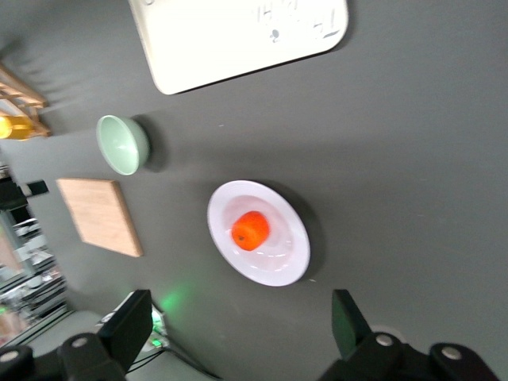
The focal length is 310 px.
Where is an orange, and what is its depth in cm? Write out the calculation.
Pixel: (249, 229)
Edge pixels: (236, 244), (264, 216)
Size in the image = √((264 − 236)² + (244 − 216)²) = 40 px
Physical size ≈ 7.2 cm
Distance from the camera = focal length × physical size / size in the image = 310 × 7.2 / 40 = 55.8 cm
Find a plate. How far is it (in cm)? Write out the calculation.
Pixel: (290, 263)
Edge pixels: (216, 190), (301, 276)
Size in the image = √((301 − 216)² + (276 − 190)²) = 121 px
Physical size ≈ 22.0 cm
Distance from the camera = focal length × physical size / size in the image = 310 × 22.0 / 121 = 56.4 cm
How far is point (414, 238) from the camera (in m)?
0.434
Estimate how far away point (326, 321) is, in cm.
59.2
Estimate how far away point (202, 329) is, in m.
0.884
